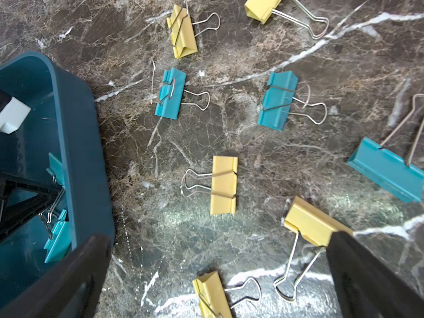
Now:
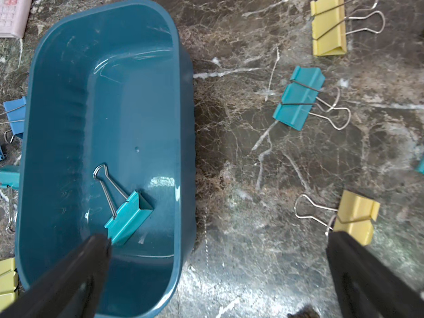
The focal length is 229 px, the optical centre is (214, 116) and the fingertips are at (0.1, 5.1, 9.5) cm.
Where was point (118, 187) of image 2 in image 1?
[51, 210]
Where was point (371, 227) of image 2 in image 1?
[236, 178]
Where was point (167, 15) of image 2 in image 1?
[47, 59]
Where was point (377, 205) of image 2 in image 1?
[235, 159]
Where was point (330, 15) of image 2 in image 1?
[177, 25]
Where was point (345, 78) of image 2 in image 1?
[202, 69]
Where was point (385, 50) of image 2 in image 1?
[224, 40]
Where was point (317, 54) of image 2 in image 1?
[178, 57]
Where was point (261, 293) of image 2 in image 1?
[173, 262]
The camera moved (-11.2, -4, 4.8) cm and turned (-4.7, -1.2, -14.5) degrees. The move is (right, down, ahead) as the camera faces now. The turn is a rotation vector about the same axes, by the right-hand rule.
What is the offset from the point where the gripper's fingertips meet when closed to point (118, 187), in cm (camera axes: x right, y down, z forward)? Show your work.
Same point in image 1: (51, 210)
Lens distortion: small
Without the rotation = (51, 210) rotated by (4.7, 1.2, 14.5) degrees = (46, 147)
Shift in x = 46 - 118 = -72 px
Pixels from centre = 46 - 214 = -168 px
Depth = (focal length × move right - pixels from centre × move ahead) / shift = (229 × (-11.2) - (-168) × 4.8) / (-72) = (-2564.8 - (-806.4)) / (-72) = -1758.4 / (-72) = 24.4 cm
Right of the camera ≈ -10.2 cm
Down from the camera ≈ 7.1 cm
From the fingertips = (right, down, depth) - fingertips = (-10.2, 7.1, 24.4) - (0.1, 5.1, 9.5) = (-10.3, 2.0, 14.9) cm
If I closed now, would that point be between the fingertips? no
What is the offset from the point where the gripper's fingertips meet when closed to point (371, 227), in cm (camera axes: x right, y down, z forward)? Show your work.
Same point in image 1: (236, 178)
Lens distortion: small
Without the rotation = (236, 178) rotated by (4.7, 1.2, 14.5) degrees = (227, 163)
Shift in x = 227 - 371 = -144 px
Pixels from centre = 227 - 214 = 13 px
Depth = (focal length × move right - pixels from centre × move ahead) / shift = (229 × (-11.2) - 13 × 4.8) / (-144) = (-2564.8 - 62.4) / (-144) = -2627.2 / (-144) = 18.2 cm
Right of the camera ≈ 12.4 cm
Down from the camera ≈ 8.3 cm
From the fingertips = (right, down, depth) - fingertips = (12.4, 8.3, 18.2) - (0.1, 5.1, 9.5) = (12.3, 3.2, 8.7) cm
If I closed now, would that point be between the fingertips? no
